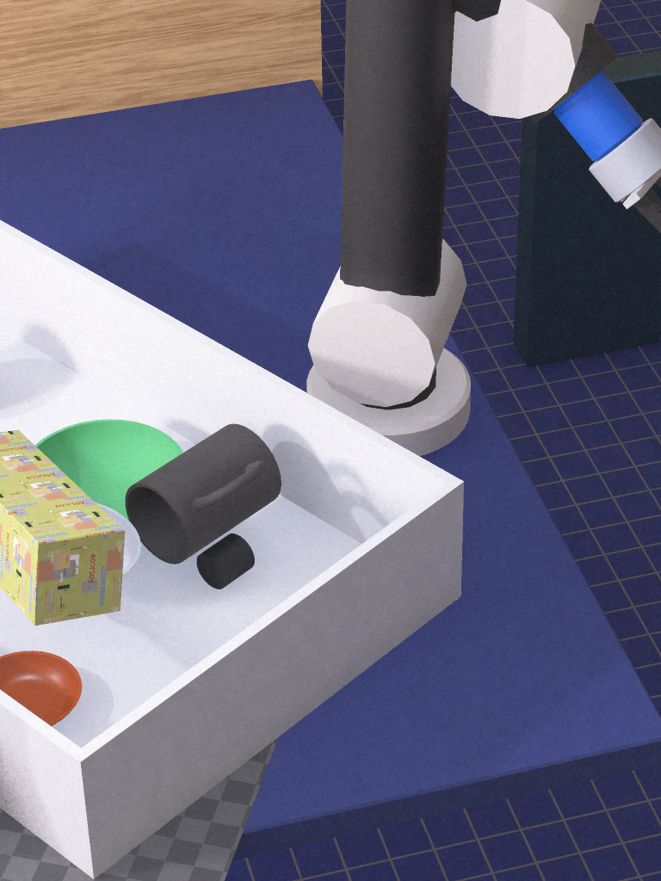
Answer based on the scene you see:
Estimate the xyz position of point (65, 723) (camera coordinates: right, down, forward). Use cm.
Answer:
(-20.1, 21.5, 183.9)

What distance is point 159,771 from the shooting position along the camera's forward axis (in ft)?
5.665

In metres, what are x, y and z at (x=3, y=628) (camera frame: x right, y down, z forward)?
(-0.259, 0.149, 1.922)

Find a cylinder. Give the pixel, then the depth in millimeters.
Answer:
(225,561), 1937 millimeters

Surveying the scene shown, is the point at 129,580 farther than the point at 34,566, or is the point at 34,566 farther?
the point at 129,580

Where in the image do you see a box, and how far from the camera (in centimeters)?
(54, 539), 173.4 centimeters

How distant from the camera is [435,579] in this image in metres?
1.906

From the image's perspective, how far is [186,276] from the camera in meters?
2.302

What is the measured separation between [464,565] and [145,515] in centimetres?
26.2

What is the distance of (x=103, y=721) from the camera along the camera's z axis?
6.039 feet

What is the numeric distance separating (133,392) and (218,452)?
0.708 ft

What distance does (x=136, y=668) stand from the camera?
6.185 ft

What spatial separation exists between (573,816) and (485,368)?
0.821m

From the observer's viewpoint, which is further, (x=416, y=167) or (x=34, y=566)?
(x=416, y=167)

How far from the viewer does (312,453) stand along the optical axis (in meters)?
1.982

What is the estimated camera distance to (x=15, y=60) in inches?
97.32

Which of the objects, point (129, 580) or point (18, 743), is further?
point (129, 580)

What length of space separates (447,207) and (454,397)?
1.567 metres

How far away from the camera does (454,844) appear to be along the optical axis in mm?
2651
